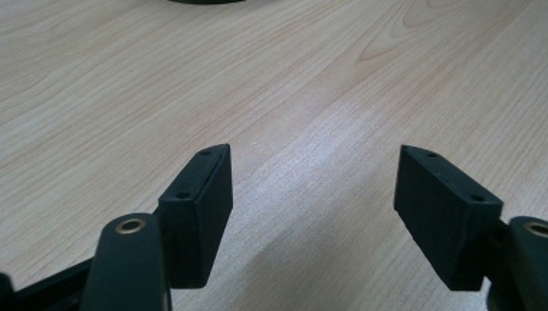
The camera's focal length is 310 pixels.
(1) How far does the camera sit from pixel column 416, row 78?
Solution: I'd estimate 16.8 cm.
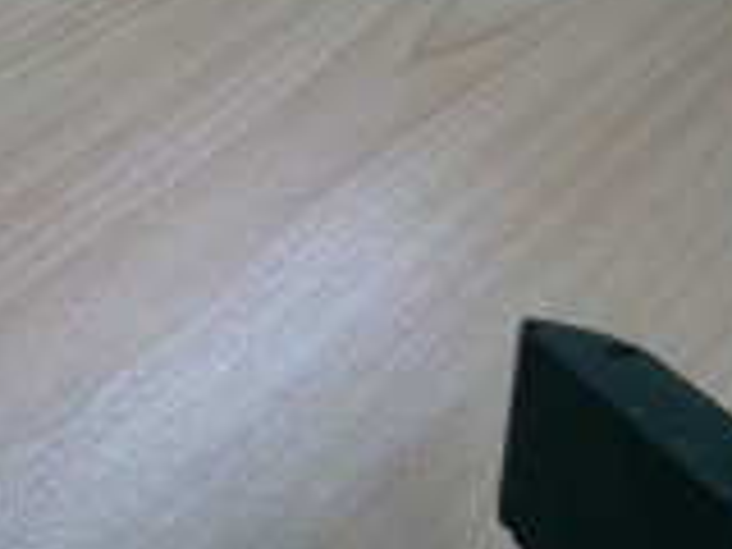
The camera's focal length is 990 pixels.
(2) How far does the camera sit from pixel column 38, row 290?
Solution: I'd estimate 14.8 cm.
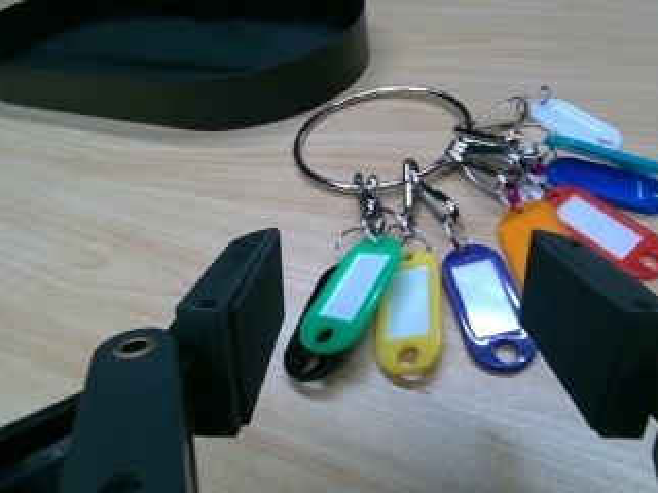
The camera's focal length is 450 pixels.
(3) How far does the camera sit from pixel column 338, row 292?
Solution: I'd estimate 14.5 cm.
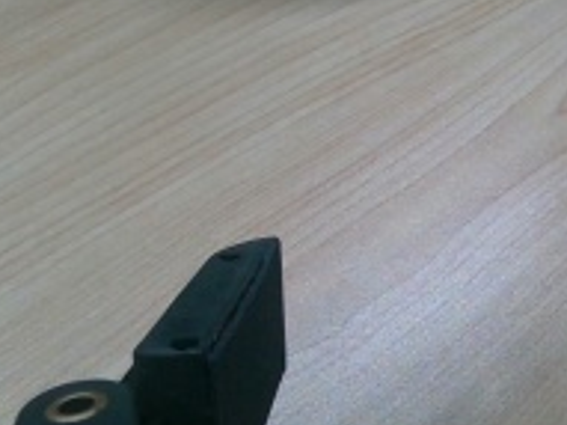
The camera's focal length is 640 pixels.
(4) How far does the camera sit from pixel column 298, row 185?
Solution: I'd estimate 17.5 cm.
